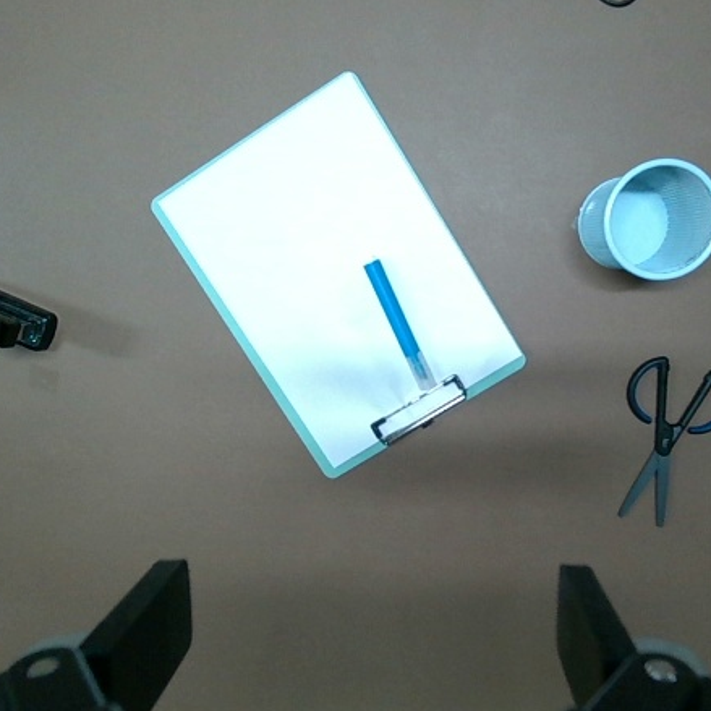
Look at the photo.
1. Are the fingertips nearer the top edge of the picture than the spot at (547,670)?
yes
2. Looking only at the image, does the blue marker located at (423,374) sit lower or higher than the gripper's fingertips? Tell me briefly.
In the image, the blue marker located at (423,374) appears higher than the gripper's fingertips.
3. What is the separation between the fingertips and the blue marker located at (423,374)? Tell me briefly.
approx 42.2cm
